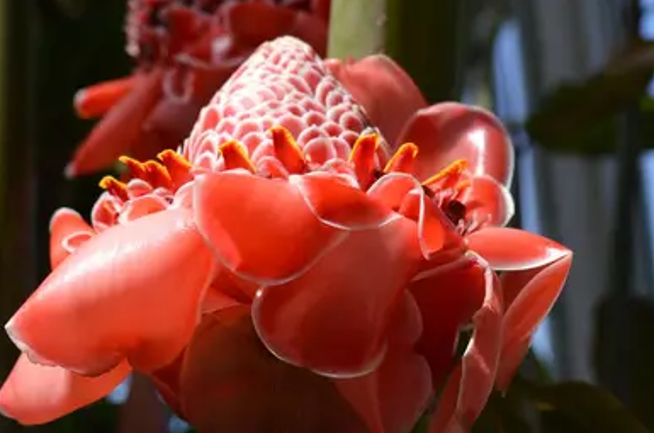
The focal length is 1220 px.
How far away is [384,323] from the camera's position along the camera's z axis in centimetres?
25

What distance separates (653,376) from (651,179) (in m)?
0.93

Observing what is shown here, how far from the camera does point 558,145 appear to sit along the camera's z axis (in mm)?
647

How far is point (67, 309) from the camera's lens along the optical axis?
25 centimetres

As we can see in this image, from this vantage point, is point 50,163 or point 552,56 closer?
point 50,163

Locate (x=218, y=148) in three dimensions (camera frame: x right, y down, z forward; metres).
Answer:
(-0.03, -0.02, 0.29)

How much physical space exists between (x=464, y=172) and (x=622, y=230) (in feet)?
1.14

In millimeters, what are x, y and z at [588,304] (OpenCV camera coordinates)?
(301, 102, 1422)

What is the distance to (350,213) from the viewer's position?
0.81 ft

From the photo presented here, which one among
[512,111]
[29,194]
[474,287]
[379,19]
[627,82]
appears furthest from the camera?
[512,111]

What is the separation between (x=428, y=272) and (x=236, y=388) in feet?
0.16

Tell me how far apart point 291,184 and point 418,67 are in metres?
0.11

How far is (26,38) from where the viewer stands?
0.48 meters

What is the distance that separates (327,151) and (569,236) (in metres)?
1.17

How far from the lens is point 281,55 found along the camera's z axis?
33 centimetres

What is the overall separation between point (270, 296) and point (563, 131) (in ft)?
1.31

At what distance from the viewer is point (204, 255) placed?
0.82 feet

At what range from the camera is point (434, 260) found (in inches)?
10.4

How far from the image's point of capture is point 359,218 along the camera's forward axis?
0.81 feet

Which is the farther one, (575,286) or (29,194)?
(575,286)

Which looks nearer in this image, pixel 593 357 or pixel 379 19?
pixel 379 19

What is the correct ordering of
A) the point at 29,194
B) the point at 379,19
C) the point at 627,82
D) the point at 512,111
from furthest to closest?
1. the point at 512,111
2. the point at 627,82
3. the point at 29,194
4. the point at 379,19

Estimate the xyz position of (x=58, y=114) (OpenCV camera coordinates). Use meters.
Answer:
(-0.21, -0.08, 0.97)
